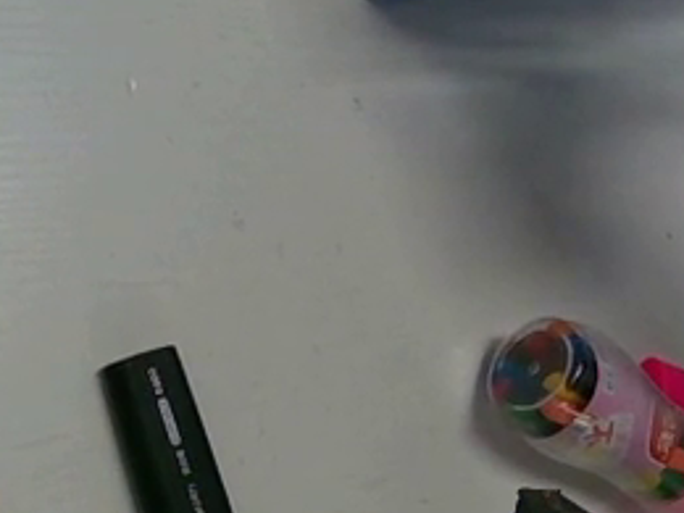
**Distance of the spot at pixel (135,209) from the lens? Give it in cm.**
The spot at pixel (135,209) sits about 31.3cm away.

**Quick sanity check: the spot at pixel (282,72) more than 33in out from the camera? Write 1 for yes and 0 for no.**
0

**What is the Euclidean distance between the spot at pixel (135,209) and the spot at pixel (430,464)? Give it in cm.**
Just about 14.5cm.

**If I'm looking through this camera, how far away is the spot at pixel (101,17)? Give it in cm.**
31.6cm from the camera.

